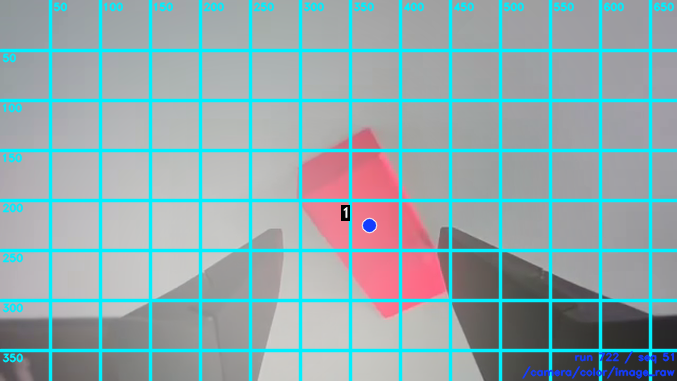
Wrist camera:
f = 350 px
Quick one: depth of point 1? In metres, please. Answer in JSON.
{"result_m": 0.108}
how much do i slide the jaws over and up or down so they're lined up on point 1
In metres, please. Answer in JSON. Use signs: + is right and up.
{"right_m": 0.000, "up_m": 0.008}
